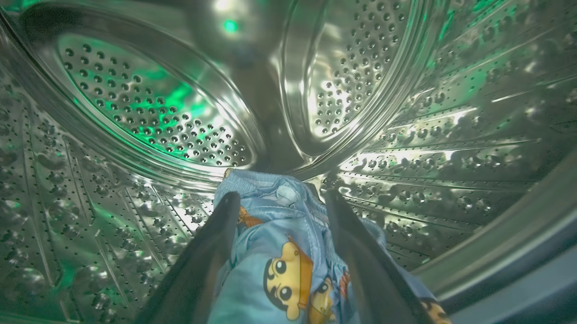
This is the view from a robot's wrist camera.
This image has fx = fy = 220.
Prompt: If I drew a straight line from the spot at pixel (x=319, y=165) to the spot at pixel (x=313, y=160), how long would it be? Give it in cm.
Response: 1.1 cm

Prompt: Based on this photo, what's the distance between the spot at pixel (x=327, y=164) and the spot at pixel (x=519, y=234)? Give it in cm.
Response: 23.9 cm

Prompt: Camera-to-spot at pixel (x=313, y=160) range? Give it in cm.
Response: 33.7 cm

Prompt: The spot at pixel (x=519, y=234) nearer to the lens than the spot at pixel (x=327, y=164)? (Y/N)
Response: Y

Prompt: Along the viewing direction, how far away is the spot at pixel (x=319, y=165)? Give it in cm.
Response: 33.9 cm

